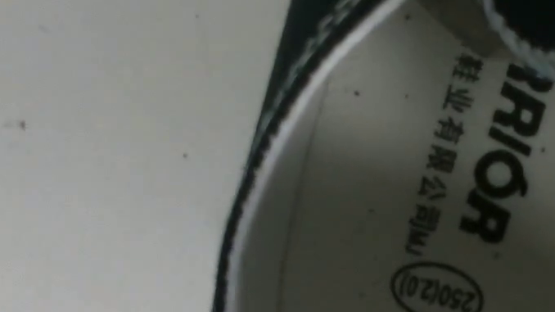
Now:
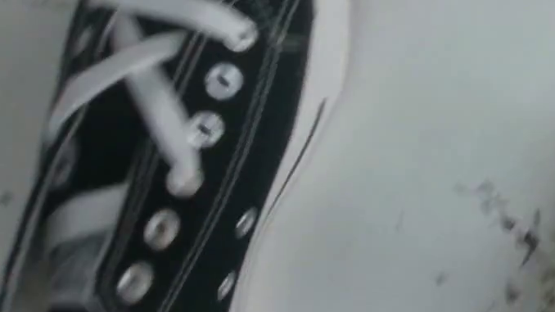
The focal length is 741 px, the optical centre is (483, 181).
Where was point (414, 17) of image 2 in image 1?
out of view
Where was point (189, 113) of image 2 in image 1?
out of view
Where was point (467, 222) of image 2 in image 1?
out of view
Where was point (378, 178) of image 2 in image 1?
out of view
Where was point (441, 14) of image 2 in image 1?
out of view
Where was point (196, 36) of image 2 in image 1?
out of view
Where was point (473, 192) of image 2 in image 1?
out of view
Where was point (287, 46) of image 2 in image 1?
out of view
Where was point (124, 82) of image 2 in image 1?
out of view
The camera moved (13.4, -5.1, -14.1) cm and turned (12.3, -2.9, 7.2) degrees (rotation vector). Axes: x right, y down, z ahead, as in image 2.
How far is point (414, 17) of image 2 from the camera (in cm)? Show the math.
In image 1: out of view, so can't triangulate
Estimated depth ≈ 28.2 cm
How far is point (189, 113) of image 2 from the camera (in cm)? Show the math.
In image 1: out of view, so can't triangulate
Estimated depth ≈ 21.9 cm
